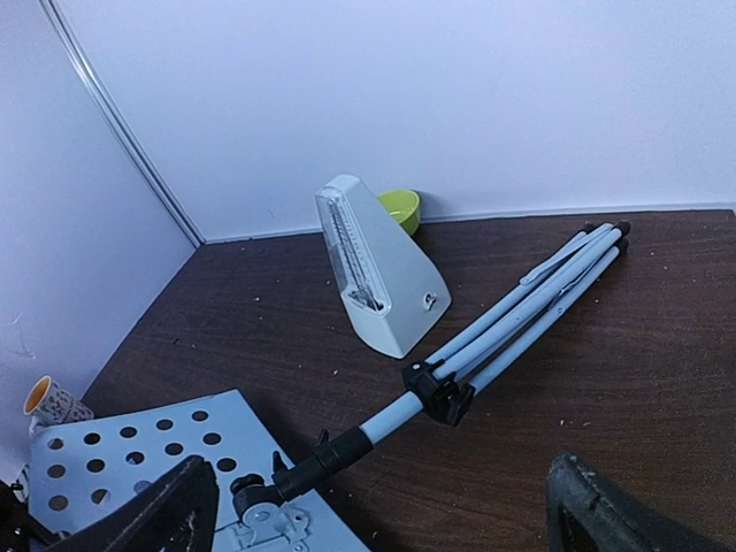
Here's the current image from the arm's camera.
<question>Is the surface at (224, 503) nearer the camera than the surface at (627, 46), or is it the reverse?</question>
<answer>surface at (224, 503)</answer>
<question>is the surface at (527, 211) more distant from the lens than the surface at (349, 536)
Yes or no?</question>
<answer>Yes.</answer>
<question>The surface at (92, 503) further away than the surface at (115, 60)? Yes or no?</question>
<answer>No.</answer>
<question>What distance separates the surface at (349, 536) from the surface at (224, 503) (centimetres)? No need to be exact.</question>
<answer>11</answer>
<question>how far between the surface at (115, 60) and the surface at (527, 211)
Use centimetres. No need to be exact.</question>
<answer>89</answer>
